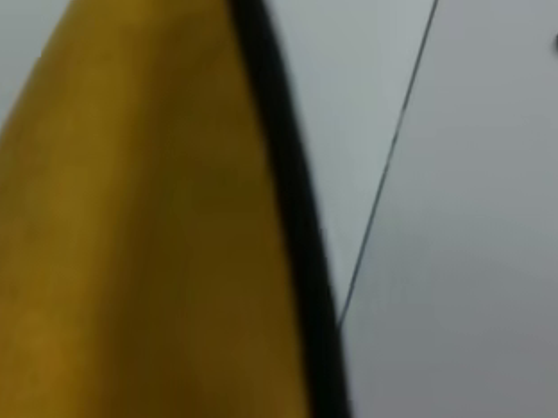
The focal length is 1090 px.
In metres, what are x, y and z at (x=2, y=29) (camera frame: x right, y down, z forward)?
(-0.165, -0.107, 0.636)

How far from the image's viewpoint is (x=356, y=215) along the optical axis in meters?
0.92

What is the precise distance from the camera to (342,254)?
0.90 m

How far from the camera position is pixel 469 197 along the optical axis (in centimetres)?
90.9

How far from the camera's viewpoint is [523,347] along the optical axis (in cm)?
87.2

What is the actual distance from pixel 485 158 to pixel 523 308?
0.13m

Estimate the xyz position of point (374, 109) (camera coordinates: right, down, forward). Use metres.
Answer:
(0.080, -0.083, 0.917)

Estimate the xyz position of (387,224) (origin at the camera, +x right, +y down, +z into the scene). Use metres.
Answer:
(0.090, 0.012, 0.922)

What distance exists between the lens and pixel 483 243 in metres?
0.90

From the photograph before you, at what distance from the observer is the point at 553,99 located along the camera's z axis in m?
0.91

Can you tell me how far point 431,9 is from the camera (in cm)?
95.5

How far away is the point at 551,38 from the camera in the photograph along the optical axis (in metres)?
0.92

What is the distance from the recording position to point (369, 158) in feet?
3.02
